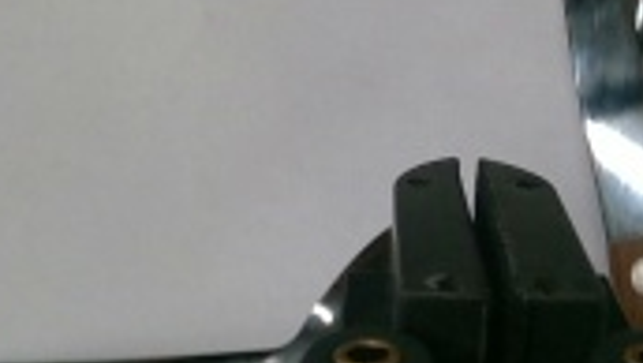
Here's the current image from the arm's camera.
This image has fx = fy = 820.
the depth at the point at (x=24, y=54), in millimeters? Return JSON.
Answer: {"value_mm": 276}
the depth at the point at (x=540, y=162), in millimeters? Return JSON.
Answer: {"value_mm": 169}
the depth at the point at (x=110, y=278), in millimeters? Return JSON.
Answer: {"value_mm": 203}
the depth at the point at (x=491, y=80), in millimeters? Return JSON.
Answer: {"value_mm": 186}
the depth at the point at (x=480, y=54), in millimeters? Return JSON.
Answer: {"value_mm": 192}
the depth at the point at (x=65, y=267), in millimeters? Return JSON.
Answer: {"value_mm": 212}
